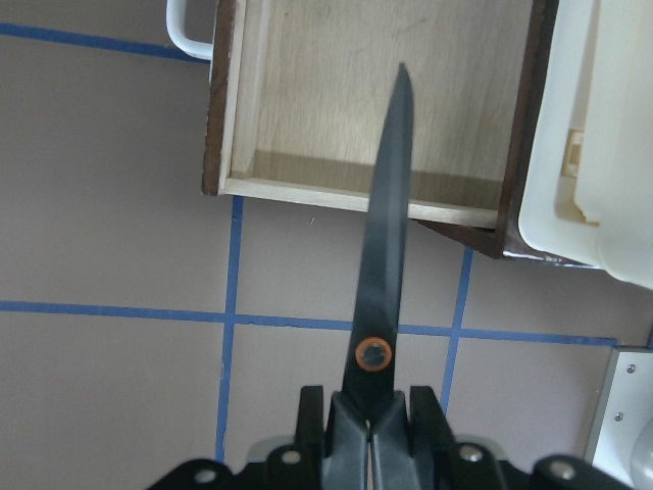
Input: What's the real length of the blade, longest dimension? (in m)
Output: 0.096 meters
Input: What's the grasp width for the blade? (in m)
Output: 0.012 meters
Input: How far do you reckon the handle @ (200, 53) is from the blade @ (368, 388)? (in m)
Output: 0.227 meters
